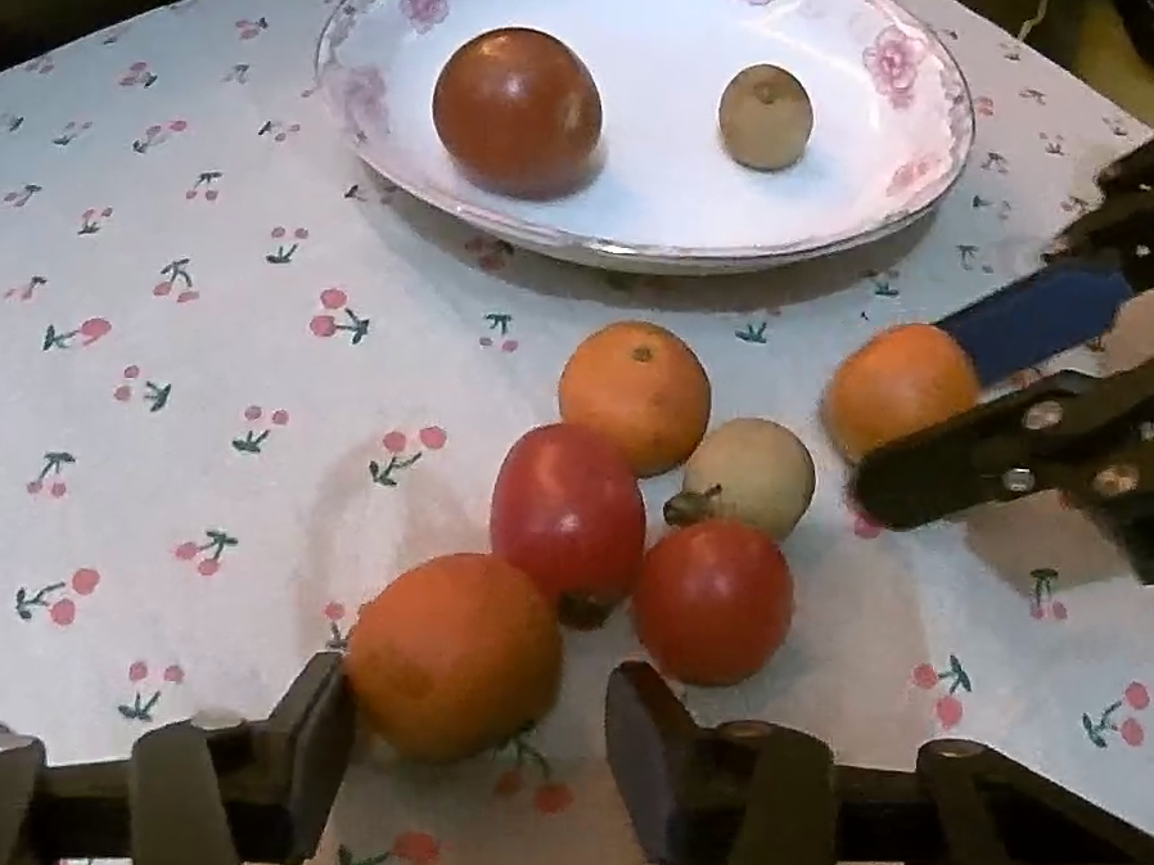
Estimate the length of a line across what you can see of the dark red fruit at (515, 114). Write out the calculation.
True span ≈ 4.1 cm
Edges: (432, 114), (603, 114)
Span in the image = 603 − 432 = 171 px
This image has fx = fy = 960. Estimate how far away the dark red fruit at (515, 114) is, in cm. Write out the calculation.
Depth = focal length × true span ÷ span in the image = 960 × 4.1 ÷ 171 = 23.0 cm
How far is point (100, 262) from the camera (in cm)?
23.9
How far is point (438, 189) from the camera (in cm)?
21.8
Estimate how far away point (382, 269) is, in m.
0.233
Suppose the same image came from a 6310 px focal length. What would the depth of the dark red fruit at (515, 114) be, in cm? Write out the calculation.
Depth = focal length × true span ÷ span in the image = 6310 × 4.1 ÷ 171 = 151.3 cm
